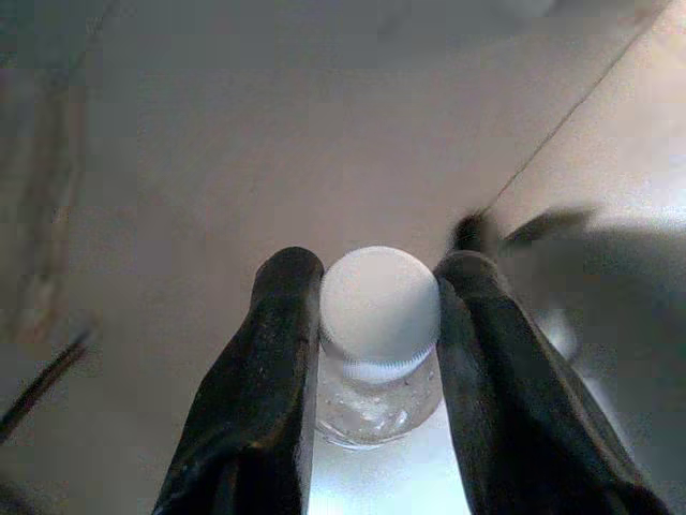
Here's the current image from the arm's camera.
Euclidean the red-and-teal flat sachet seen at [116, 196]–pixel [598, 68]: Red-and-teal flat sachet not found.
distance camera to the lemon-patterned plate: No lemon-patterned plate in view.
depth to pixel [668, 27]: 55.6 cm.
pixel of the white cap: [379, 306]
